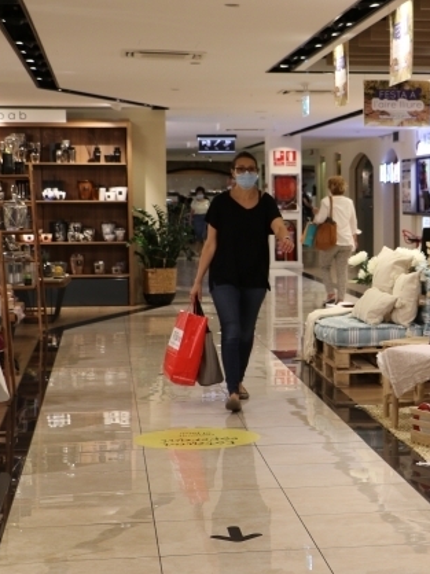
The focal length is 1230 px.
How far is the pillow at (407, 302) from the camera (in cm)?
878.1
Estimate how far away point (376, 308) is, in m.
8.828
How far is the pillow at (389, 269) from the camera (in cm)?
914.1
